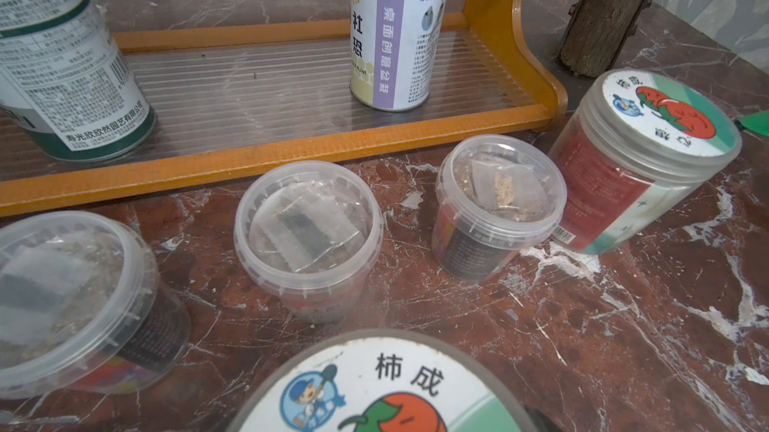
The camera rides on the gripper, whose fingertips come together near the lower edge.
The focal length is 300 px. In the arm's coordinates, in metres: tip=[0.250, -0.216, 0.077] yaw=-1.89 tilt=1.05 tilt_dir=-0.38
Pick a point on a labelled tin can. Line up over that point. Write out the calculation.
Labelled tin can: at (398, 20)
Going straight down, the gripper lands at: (383, 425)
Gap right in the image ≈ 0.010 m
Gap up in the image ≈ 0.233 m
Image right, in the arm's axes = (cos(yaw), sin(yaw)) = (cos(-1.89), sin(-1.89)) = (-0.314, -0.949)
Image up, in the arm's axes = (-sin(yaw), cos(yaw)) = (0.949, -0.314)
Move = gap right × image right + gap up × image up = 0.010 × (-0.314, -0.949) + 0.233 × (0.949, -0.314) = (0.218, -0.083) m
Target = tip + move = (0.250, -0.216) + (0.218, -0.083) = (0.468, -0.299) m
Length of the move = √(0.218² + (-0.083)²) = 0.233 m
Lined up already (within 0.02 m)? 0.233 ≥ 0.02, so no
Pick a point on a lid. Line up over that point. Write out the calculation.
Lid: at (57, 280)
Going straight down, the gripper lands at: (383, 425)
Gap right in the image ≈ -0.131 m
Gap up in the image ≈ 0.048 m
Image right, in the arm's axes = (cos(yaw), sin(yaw)) = (cos(-1.89), sin(-1.89)) = (-0.314, -0.949)
Image up, in the arm's axes = (-sin(yaw), cos(yaw)) = (0.949, -0.314)
Move = gap right × image right + gap up × image up = -0.131 × (-0.314, -0.949) + 0.048 × (0.949, -0.314) = (0.087, 0.109) m
Target = tip + move = (0.250, -0.216) + (0.087, 0.109) = (0.337, -0.107) m
Length of the move = √(0.087² + 0.109²) = 0.139 m
Lined up already (within 0.02 m)? 0.139 ≥ 0.02, so no
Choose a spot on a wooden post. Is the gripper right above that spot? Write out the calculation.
Wooden post: at (605, 12)
Going straight down, the gripper lands at: (383, 425)
Gap right in the image ≈ 0.227 m
Gap up in the image ≈ 0.347 m
Image right, in the arm's axes = (cos(yaw), sin(yaw)) = (cos(-1.89), sin(-1.89)) = (-0.314, -0.949)
Image up, in the arm's axes = (-sin(yaw), cos(yaw)) = (0.949, -0.314)
Move = gap right × image right + gap up × image up = 0.227 × (-0.314, -0.949) + 0.347 × (0.949, -0.314) = (0.258, -0.324) m
Target = tip + move = (0.250, -0.216) + (0.258, -0.324) = (0.508, -0.540) m
Length of the move = √(0.258² + (-0.324)²) = 0.414 m
Lined up (within 0.02 m)? 0.414 ≥ 0.02, so no
